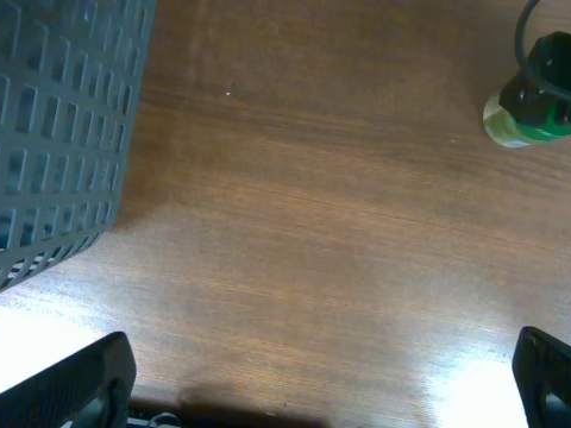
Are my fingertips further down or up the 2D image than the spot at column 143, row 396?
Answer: The fingertips are further up in the 2D image.
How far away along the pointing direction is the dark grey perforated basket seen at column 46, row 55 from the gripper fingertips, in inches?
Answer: Around 7.0 in forward.
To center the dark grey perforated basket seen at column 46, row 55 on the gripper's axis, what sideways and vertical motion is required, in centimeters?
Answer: It's 16.8 cm to the left and 5.7 cm up in the gripper's frame.
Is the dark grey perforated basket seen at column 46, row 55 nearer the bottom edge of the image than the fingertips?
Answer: No.
